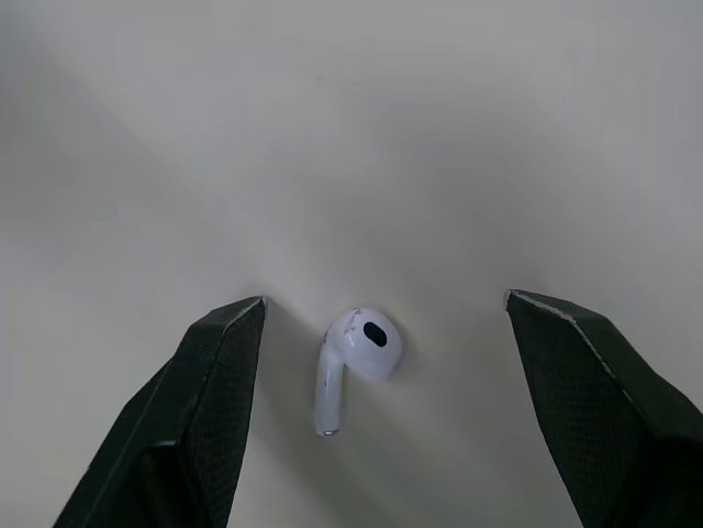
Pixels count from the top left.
What's the depth to point [388, 259]? -> about 10.4 centimetres
Let me check the distance from point [205, 143] to point [553, 299]. -> about 8.8 centimetres
Camera-to-point [553, 299] range? -> about 9.3 centimetres
Tell me the distance from the viewpoint to point [408, 113]. -> about 10.4 centimetres
What is the depth value of point [205, 143]? -> about 10.4 centimetres
